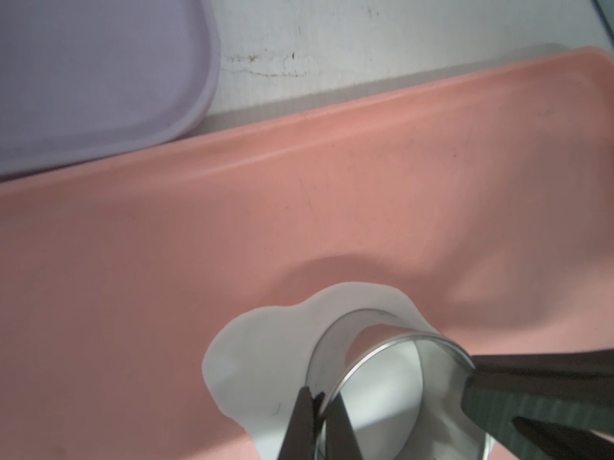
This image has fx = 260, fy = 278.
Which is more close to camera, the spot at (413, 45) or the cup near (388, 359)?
cup near (388, 359)

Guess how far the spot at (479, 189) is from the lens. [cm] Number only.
15.2

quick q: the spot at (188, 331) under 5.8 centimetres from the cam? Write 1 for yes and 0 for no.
0

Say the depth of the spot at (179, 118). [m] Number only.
0.109

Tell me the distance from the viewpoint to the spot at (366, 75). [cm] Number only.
14.2

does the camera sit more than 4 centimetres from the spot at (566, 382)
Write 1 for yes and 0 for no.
1

